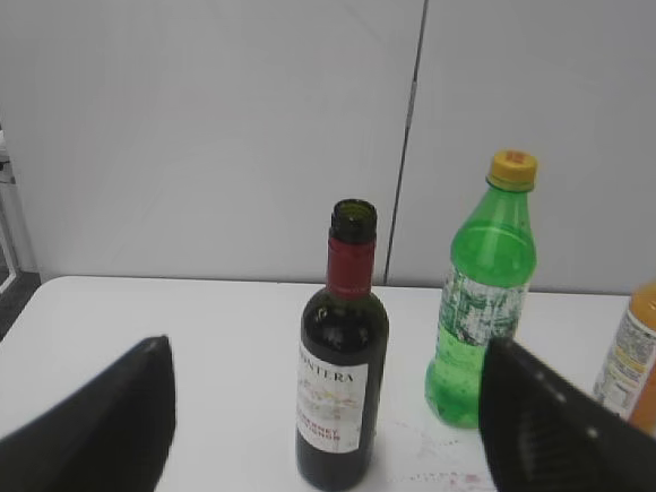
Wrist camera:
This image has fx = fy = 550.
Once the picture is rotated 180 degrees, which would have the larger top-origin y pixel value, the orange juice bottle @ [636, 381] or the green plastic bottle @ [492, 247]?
the green plastic bottle

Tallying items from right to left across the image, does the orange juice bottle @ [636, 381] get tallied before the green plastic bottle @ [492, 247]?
yes

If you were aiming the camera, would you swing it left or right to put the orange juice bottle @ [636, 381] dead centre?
right

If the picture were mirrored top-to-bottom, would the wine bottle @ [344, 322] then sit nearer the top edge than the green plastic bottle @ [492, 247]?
yes

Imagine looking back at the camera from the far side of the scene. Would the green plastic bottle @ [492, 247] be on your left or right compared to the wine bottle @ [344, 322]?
left

